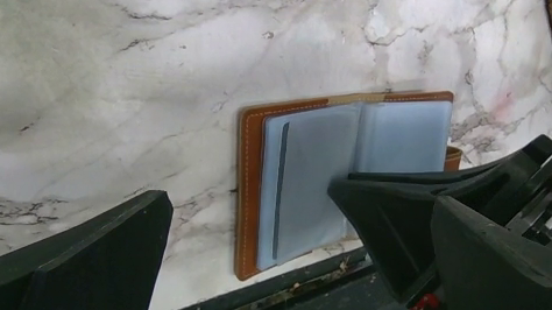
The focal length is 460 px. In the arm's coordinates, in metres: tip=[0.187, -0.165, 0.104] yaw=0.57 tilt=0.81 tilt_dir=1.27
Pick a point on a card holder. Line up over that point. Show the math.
Card holder: pixel (335, 156)
Where the gripper would land: (179, 132)
Offset right in the picture: about 0.089 m
Offset up in the picture: about -0.032 m
Picture right, in the arm's axes = (cos(yaw), sin(yaw)) = (cos(0.57), sin(0.57)) = (0.842, 0.540)
Picture up, in the arm's axes = (-sin(yaw), cos(yaw)) = (-0.540, 0.842)
Move = offset right * picture right + offset up * picture up = 0.089 * (0.842, 0.540) + (-0.032) * (-0.540, 0.842) = (0.092, 0.021) m
Target = tip + move = (0.187, -0.165) + (0.092, 0.021) = (0.279, -0.144) m
Distance to move = sqrt(0.092^2 + 0.021^2) = 0.094 m
Already lined up (within 0.02 m)? 0.094 >= 0.02, so no
